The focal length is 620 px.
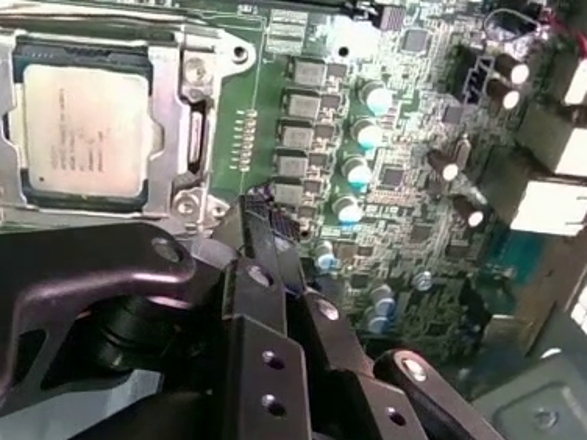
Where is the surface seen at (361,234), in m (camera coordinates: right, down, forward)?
(0.024, 0.006, 0.234)

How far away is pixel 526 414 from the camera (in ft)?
0.651

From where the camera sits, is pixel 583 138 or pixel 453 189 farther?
pixel 453 189

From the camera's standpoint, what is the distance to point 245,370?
87mm

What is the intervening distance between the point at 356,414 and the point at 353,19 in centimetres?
12.5

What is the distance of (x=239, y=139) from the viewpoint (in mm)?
209

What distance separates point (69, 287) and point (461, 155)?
0.529 ft

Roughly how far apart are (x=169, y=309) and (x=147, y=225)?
1.8 centimetres

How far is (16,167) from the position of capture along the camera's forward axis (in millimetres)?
195

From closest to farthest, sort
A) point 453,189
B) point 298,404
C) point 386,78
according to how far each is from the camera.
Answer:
1. point 298,404
2. point 386,78
3. point 453,189

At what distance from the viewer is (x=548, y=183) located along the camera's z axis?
0.200 meters

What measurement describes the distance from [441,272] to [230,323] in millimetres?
161

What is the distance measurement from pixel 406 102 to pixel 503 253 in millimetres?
71

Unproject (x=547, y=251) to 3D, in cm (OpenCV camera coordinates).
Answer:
(8.8, 1.2, 22.8)

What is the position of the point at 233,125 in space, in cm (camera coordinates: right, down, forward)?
(-2.0, -3.1, 20.7)

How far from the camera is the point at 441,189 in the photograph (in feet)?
0.750

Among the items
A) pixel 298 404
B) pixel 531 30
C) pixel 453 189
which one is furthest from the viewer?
pixel 453 189

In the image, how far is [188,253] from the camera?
11.6cm

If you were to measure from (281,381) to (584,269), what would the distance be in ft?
0.501

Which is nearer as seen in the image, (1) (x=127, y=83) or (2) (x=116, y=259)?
(2) (x=116, y=259)

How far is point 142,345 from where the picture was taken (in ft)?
0.355

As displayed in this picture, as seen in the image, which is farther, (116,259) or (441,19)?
(441,19)

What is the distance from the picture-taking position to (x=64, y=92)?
18.6cm
